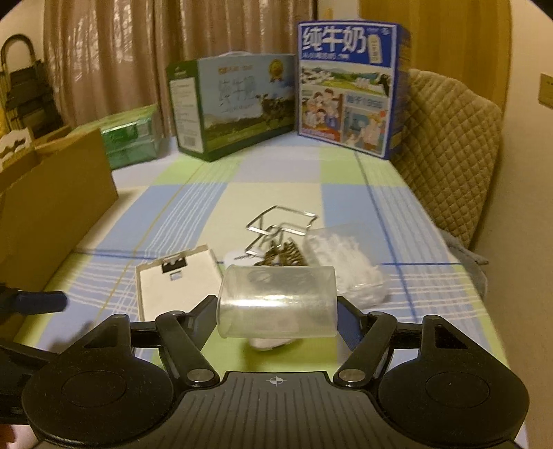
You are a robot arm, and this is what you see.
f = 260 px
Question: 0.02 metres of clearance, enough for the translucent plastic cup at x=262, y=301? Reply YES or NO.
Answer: NO.

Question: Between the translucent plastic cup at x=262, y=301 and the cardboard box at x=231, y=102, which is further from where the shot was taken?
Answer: The cardboard box.

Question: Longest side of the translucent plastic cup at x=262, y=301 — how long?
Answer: About 6.2 centimetres.

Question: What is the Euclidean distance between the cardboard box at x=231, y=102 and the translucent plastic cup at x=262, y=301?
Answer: About 43.6 centimetres.

